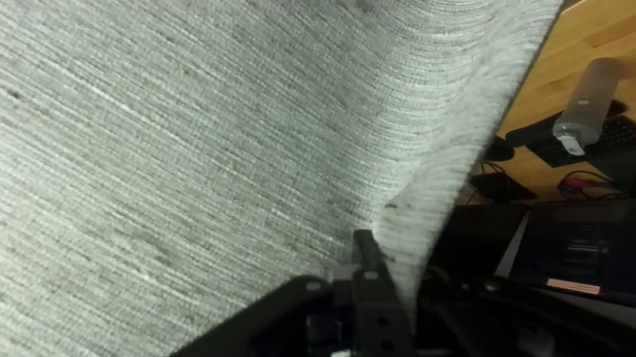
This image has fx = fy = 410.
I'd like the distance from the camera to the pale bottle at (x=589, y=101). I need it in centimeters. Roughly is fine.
around 97 centimeters
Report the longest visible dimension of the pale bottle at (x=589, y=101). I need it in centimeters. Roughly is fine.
around 25 centimeters
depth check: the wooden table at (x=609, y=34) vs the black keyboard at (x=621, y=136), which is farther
the black keyboard
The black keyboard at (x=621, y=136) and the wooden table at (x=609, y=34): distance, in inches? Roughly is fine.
around 16 inches
